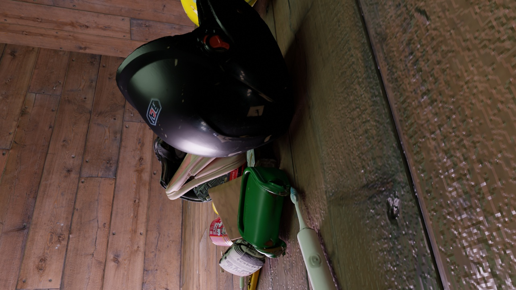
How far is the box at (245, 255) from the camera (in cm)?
67.9
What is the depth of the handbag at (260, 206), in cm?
60.6
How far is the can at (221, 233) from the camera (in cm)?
83.0
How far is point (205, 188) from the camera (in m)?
0.942
